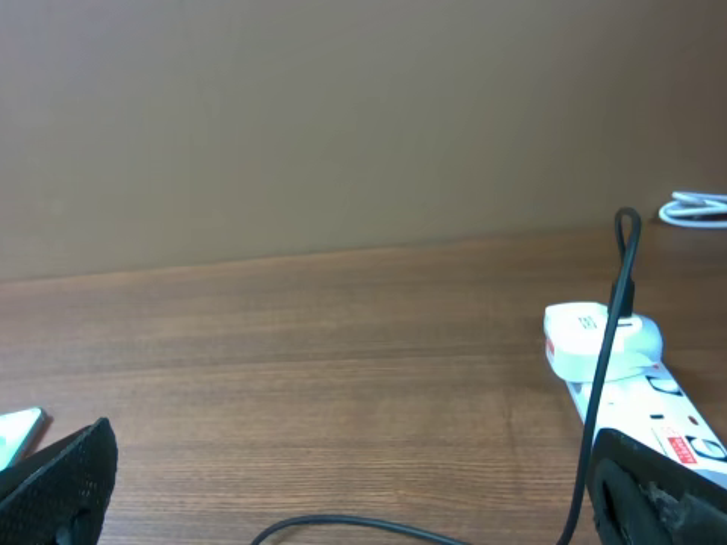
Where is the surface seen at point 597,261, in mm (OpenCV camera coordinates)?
(250, -12, 529)

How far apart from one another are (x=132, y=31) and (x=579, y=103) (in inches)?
19.89

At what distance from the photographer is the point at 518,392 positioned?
1.203ft

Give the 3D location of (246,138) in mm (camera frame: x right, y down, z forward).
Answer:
(-141, -161, 587)

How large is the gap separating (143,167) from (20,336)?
243mm

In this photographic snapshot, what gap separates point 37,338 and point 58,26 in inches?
13.83

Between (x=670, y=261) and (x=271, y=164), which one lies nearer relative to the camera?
(x=670, y=261)

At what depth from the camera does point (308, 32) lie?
0.530m

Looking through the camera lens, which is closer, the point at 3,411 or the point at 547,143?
the point at 3,411

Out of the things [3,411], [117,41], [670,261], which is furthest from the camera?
[117,41]

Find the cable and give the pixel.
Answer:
(606, 350)

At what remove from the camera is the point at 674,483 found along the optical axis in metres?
0.072

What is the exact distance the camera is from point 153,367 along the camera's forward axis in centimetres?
45.7

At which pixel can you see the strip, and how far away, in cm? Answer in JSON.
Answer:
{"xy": [653, 400], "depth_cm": 31.0}

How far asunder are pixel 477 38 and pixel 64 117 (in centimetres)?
49.4

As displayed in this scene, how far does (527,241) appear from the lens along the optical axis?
0.598 metres

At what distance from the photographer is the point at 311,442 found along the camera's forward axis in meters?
0.348

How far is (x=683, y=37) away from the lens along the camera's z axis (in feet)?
1.684

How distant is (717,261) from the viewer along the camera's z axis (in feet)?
1.633
